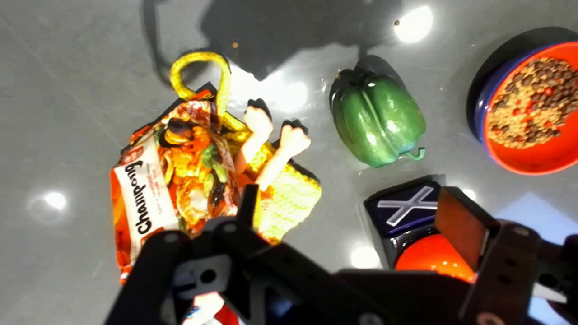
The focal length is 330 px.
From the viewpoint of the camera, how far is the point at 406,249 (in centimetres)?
34.3

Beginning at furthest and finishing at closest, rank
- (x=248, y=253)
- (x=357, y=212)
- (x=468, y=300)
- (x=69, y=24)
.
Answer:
1. (x=357, y=212)
2. (x=69, y=24)
3. (x=248, y=253)
4. (x=468, y=300)

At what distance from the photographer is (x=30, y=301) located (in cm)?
46.0

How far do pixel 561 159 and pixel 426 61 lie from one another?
0.639ft

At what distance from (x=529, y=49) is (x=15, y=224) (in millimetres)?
632

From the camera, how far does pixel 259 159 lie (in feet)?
1.202

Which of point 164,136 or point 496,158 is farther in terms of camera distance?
point 496,158

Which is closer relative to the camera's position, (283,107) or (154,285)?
(154,285)

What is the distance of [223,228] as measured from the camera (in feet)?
0.368

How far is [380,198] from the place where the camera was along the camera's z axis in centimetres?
41.8

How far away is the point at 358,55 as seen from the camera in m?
0.348

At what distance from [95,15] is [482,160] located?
46.0cm

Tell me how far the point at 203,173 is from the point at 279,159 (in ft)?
0.294

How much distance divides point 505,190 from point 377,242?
18.8 centimetres

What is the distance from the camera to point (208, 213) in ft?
0.969

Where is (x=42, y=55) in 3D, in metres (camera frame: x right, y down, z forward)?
(-0.245, -0.107, 0.328)

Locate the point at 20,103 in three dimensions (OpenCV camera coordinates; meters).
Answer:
(-0.281, -0.062, 0.347)

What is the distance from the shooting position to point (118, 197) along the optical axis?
1.107 feet

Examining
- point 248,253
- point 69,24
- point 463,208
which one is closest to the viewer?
point 248,253

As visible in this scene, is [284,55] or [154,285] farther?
[284,55]

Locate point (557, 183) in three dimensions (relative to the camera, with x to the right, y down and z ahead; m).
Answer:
(0.358, 0.027, 0.442)

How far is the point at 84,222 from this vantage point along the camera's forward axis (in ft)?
1.358

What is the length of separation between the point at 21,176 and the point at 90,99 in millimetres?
133
